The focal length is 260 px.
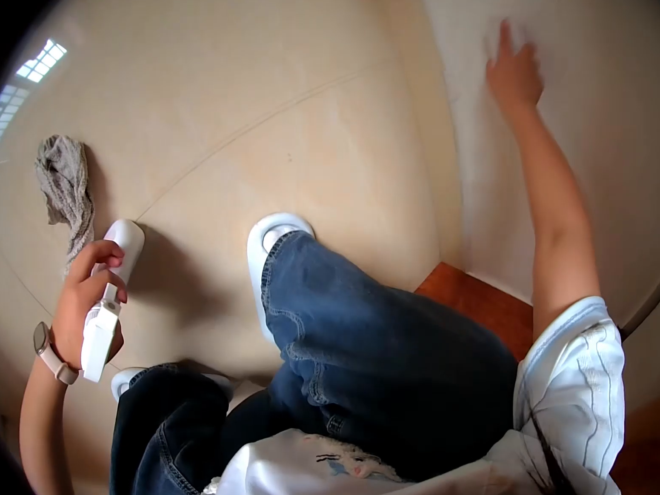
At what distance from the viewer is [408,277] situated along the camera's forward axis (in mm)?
757

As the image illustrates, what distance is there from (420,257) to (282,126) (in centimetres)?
54.9

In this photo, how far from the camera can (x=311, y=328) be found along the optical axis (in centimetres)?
29.4

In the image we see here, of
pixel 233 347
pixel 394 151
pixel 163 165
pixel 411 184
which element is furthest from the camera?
pixel 411 184

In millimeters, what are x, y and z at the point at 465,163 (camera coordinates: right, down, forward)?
(290, -189, 494)

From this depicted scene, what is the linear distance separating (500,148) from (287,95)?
0.416 meters

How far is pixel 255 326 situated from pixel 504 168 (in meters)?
0.593

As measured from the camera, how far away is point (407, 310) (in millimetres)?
189

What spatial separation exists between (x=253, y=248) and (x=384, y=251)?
0.346m

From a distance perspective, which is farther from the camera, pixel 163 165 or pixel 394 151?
pixel 394 151

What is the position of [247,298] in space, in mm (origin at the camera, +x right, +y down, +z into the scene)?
(-144, 86, 431)

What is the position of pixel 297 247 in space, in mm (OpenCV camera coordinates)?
(-42, 0, 336)

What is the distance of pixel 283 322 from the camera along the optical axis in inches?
14.75

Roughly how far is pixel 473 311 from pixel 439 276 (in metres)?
0.171

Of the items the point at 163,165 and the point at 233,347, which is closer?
the point at 163,165

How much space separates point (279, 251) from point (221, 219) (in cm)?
10.1

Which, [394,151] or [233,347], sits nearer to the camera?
[233,347]

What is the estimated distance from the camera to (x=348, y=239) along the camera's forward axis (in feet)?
1.795

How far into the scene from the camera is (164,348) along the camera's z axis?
368 millimetres

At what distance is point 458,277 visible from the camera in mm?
761

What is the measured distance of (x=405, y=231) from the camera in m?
0.644

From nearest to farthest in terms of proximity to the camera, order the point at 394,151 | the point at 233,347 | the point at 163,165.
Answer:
the point at 163,165 → the point at 233,347 → the point at 394,151

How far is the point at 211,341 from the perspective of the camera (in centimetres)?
42.2
